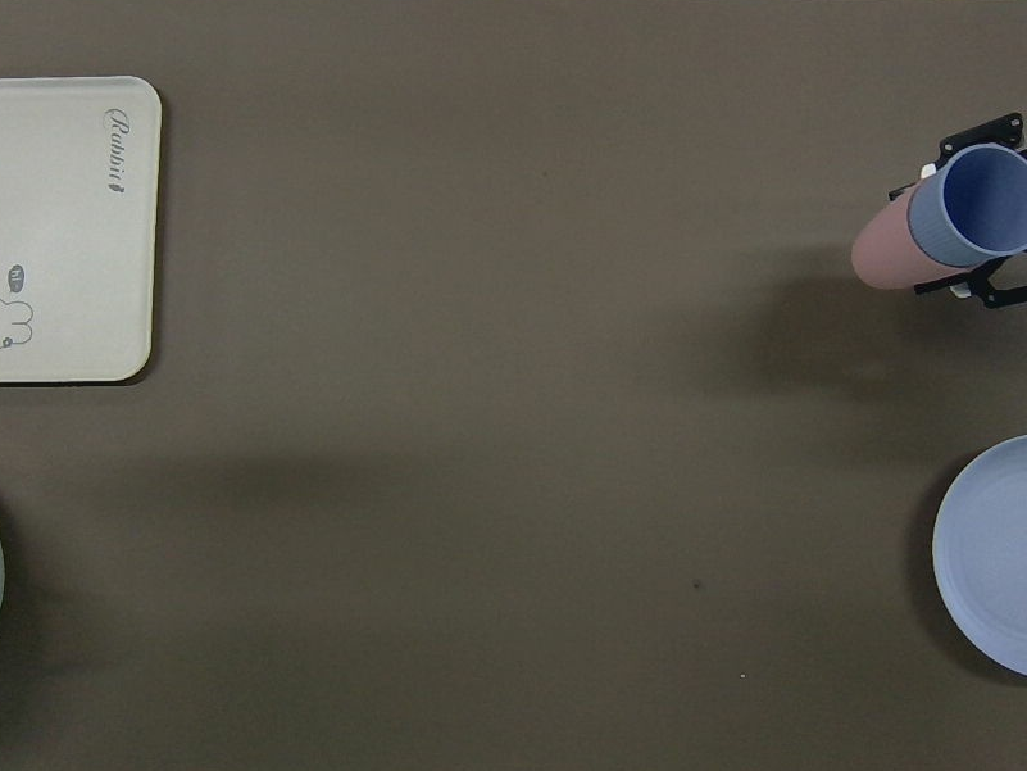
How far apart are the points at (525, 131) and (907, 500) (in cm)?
52.0
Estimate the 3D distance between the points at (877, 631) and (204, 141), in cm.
81.5
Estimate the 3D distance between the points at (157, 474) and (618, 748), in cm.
50.7
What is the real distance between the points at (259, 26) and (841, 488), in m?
0.741
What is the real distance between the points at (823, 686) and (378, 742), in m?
0.418
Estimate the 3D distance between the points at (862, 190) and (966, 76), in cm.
16.1
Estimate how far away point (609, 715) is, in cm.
81.9
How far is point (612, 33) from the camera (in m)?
0.895
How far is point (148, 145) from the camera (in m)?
0.877
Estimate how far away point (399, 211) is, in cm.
87.8
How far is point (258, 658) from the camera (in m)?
0.825
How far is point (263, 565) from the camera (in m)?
0.839
